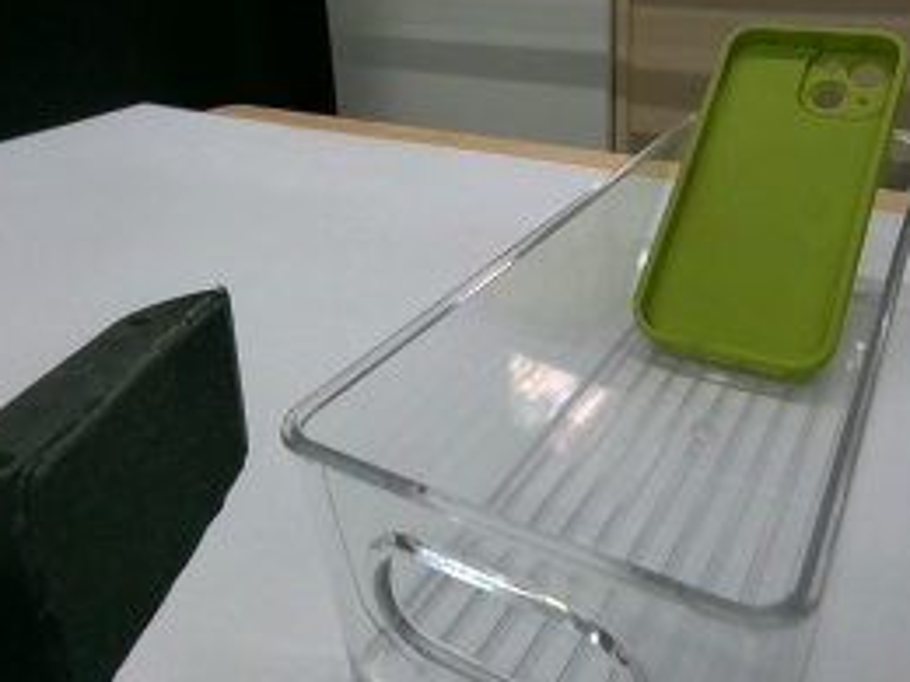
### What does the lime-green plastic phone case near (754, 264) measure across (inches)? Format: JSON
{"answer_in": 2.9}

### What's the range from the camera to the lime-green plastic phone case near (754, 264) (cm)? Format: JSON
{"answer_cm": 29.1}

